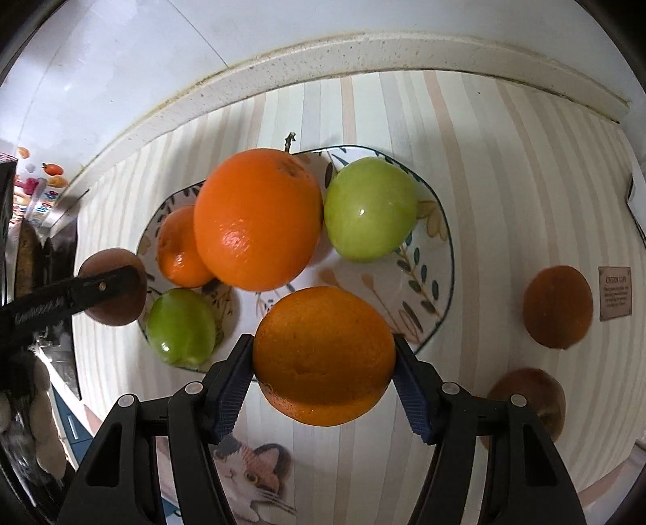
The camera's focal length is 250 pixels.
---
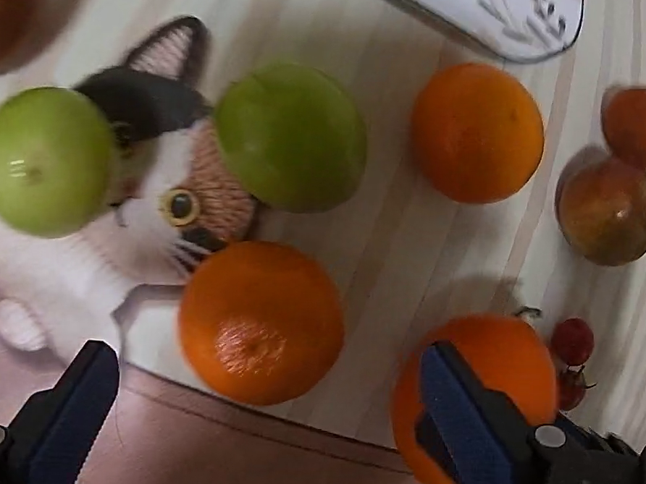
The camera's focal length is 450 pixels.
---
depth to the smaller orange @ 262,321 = 159 mm.
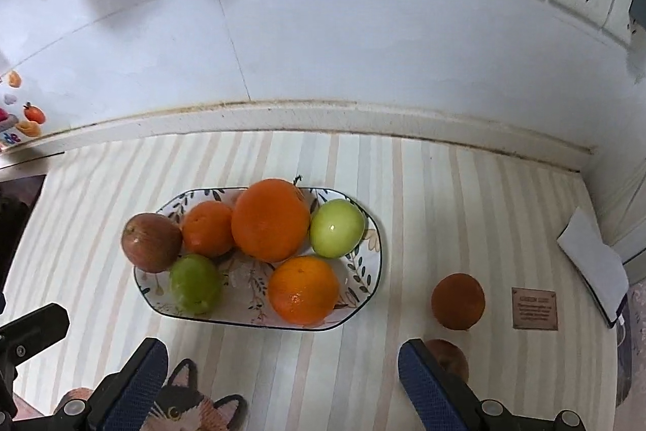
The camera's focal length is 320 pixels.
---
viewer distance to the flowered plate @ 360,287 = 301 mm.
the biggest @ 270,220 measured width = 74 mm.
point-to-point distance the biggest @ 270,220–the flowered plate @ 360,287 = 109 mm.
